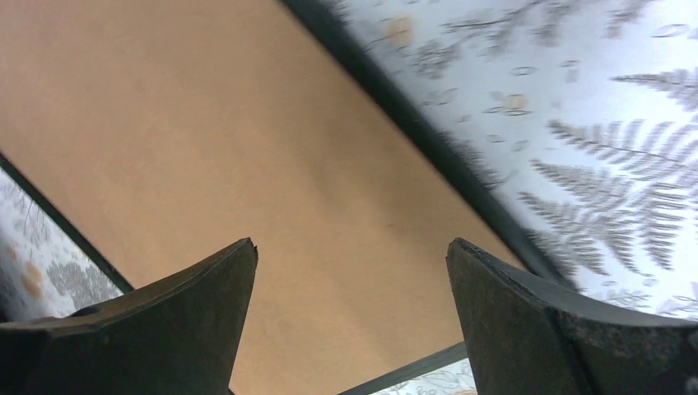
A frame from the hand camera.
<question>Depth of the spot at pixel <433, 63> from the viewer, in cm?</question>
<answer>17.3</answer>
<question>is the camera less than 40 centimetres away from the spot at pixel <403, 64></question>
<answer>Yes</answer>
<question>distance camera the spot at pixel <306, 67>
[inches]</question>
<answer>7.8</answer>
